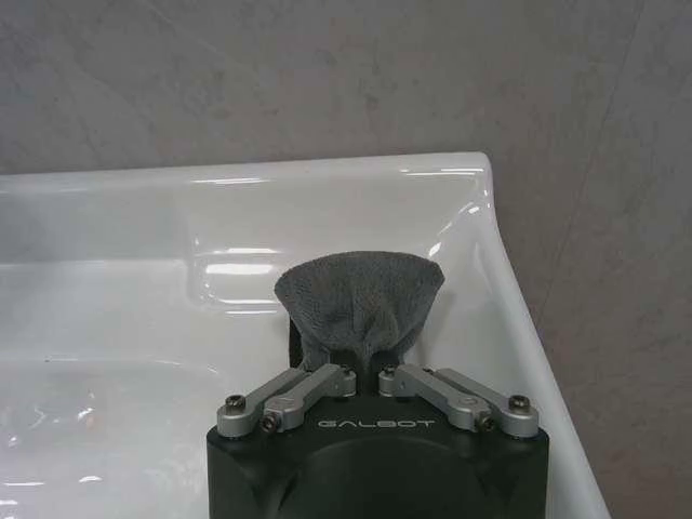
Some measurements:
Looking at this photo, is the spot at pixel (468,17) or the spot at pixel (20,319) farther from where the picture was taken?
spot at pixel (20,319)
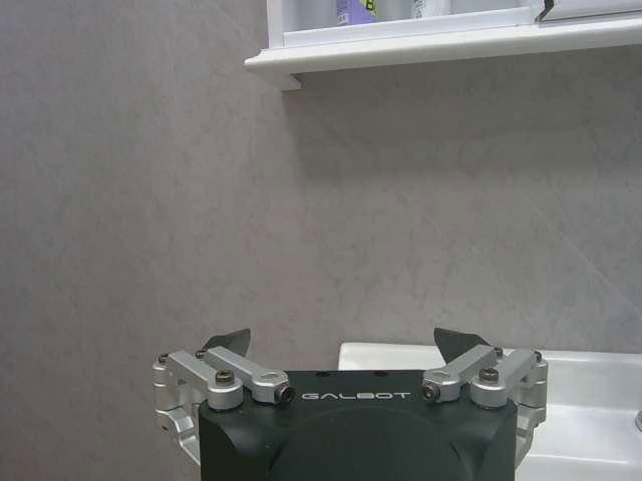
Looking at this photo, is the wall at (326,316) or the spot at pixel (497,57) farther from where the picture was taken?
wall at (326,316)
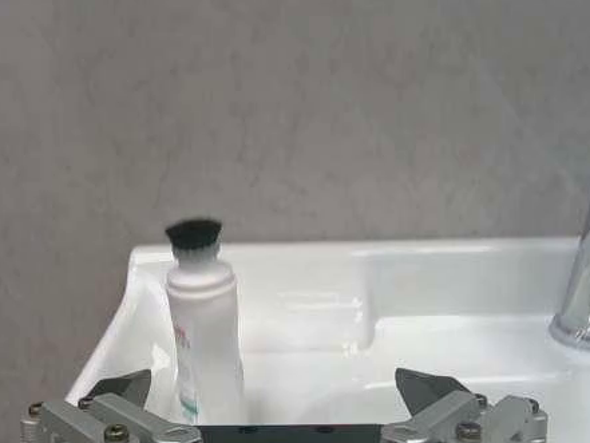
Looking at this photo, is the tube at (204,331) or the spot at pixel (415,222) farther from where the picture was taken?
spot at pixel (415,222)
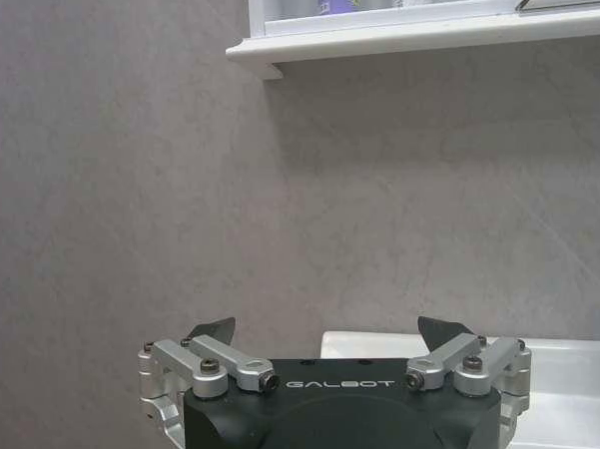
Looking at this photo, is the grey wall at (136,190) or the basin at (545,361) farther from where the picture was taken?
grey wall
